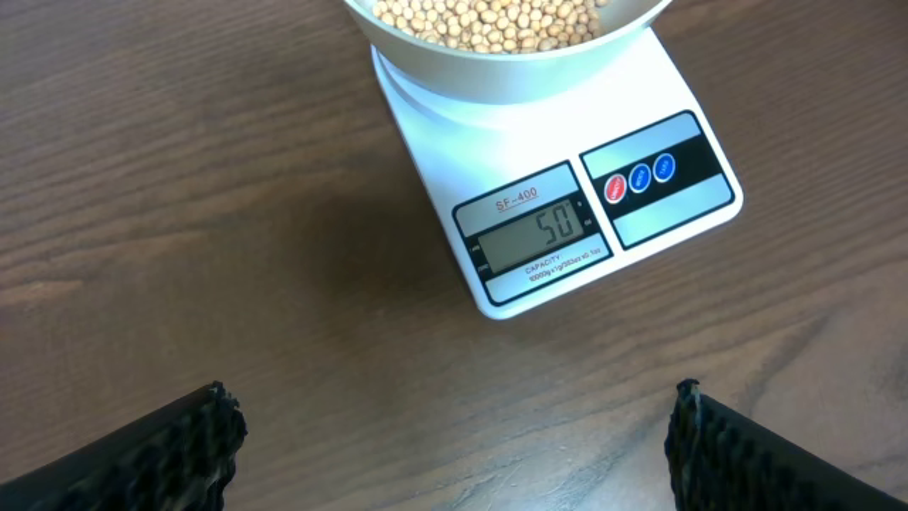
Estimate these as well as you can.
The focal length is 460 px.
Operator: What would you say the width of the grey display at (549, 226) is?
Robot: 0.8 inches, roughly.
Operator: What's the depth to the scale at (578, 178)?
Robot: Looks like 9.4 inches.
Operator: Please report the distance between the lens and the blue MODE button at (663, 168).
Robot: 9.4 inches or so.
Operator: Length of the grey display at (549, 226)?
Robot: That's around 2.0 inches.
